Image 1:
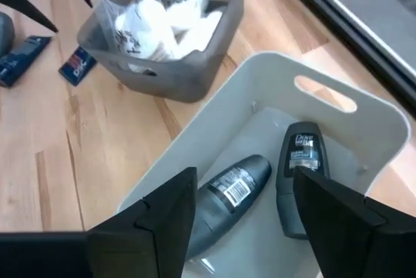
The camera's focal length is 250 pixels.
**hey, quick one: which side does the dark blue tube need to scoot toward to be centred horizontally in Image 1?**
right

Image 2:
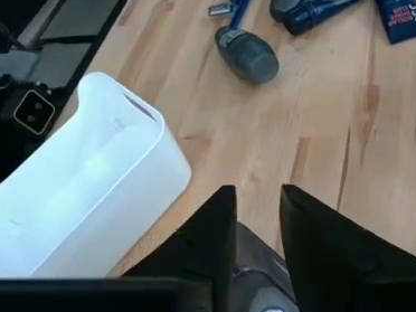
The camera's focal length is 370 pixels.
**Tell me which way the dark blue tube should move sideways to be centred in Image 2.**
left

